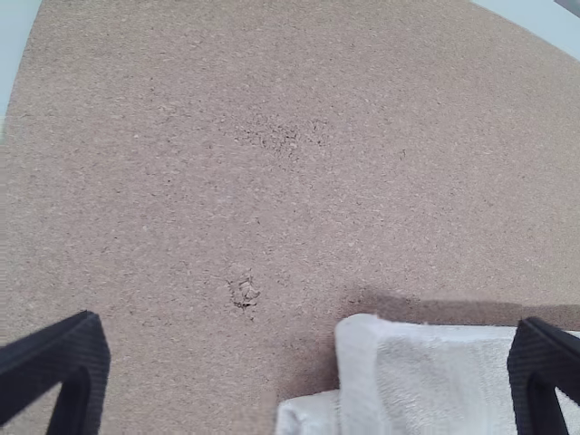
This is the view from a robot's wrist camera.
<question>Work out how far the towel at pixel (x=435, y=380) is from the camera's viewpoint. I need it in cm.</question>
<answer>23.4 centimetres</answer>
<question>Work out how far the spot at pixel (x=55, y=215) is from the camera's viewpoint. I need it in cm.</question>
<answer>18.3 centimetres</answer>
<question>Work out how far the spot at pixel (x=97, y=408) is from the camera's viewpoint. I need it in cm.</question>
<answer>8.7 centimetres</answer>
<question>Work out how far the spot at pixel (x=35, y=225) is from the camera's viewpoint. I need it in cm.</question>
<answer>17.9 centimetres</answer>
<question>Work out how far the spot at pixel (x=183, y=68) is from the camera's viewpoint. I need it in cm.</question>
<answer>20.6 centimetres</answer>
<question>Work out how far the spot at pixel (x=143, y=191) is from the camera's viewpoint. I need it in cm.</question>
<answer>19.7 centimetres</answer>
